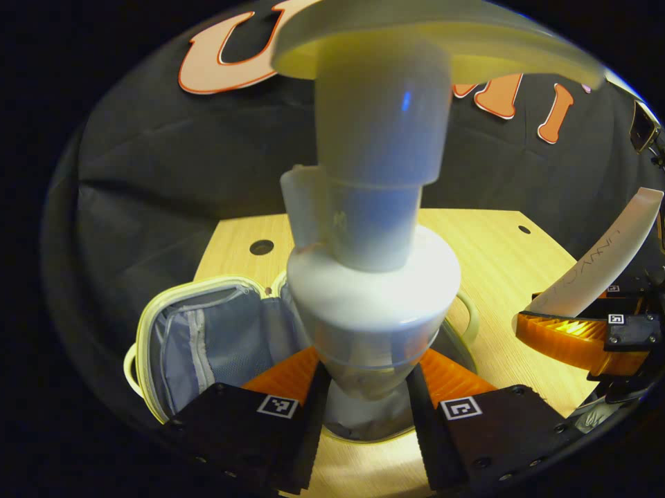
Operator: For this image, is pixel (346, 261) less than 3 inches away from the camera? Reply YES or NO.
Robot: YES
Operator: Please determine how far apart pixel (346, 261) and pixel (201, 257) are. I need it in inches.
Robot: 25.2
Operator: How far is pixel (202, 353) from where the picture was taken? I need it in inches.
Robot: 9.5
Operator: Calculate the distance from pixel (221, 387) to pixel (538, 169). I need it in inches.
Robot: 35.4
